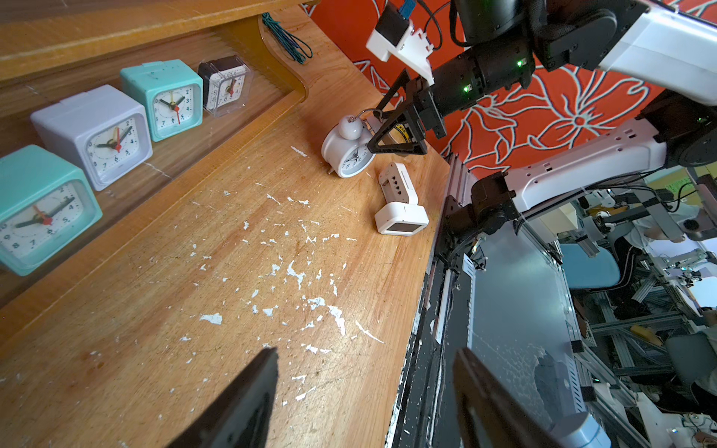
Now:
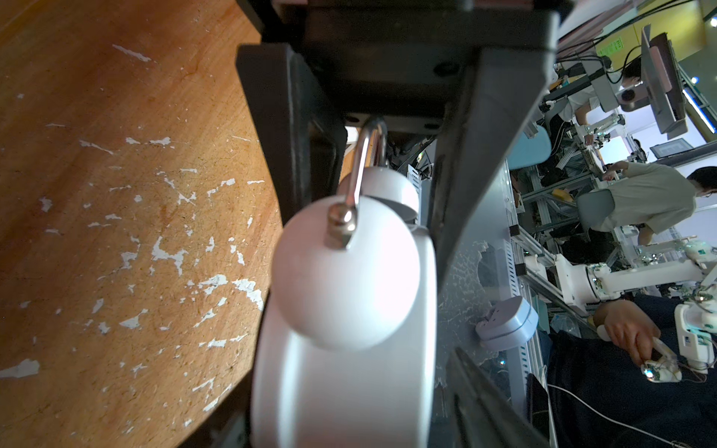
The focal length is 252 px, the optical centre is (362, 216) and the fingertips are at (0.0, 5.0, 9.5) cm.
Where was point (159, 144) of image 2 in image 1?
[302, 203]
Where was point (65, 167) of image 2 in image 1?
[258, 207]
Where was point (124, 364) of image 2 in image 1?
[259, 339]
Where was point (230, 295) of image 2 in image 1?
[325, 315]
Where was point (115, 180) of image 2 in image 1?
[278, 219]
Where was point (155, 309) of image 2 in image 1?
[282, 307]
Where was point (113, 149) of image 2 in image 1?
[280, 201]
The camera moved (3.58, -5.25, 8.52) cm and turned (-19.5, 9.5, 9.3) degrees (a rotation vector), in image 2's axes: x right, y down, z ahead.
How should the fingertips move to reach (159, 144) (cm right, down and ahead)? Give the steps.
In image 1: (302, 203)
Lens distortion: small
Without the rotation = (302, 203) rotated by (19.5, -9.5, -9.3) degrees = (240, 124)
Parallax in x = 240 - 159 = 81 px
Pixels from centre = 240 - 362 = -122 px
Depth = (focal length * move right - pixels from centre * move ahead) / parallax = (252 * 3.58 - (-122) * 8.52) / 81 = (902.16 - (-1039.44)) / 81 = 1941.6 / 81 = 24.0 cm
Right of the camera ~ -19.5 cm
Down from the camera ~ -6.5 cm
From the fingertips = (right, down, depth) - fingertips = (-19.5, -6.5, 24.0) - (0.0, 5.0, 9.5) = (-19.5, -11.5, 14.5) cm
If I closed now, would that point be between the fingertips? no
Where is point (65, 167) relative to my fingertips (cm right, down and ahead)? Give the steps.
In image 1: (258, 207)
Lens distortion: small
Without the rotation = (258, 207) rotated by (19.5, -9.5, -9.3) degrees = (188, 136)
Parallax in x = 188 - 65 = 123 px
Pixels from centre = 188 - 362 = -174 px
Depth = (focal length * move right - pixels from centre * move ahead) / parallax = (252 * 3.58 - (-174) * 8.52) / 123 = (902.16 - (-1482.48)) / 123 = 2384.64 / 123 = 19.4 cm
Right of the camera ~ -22.9 cm
Down from the camera ~ -3.5 cm
From the fingertips = (right, down, depth) - fingertips = (-22.9, -3.5, 19.4) - (0.0, 5.0, 9.5) = (-22.9, -8.5, 9.9) cm
If I closed now, would that point be between the fingertips? no
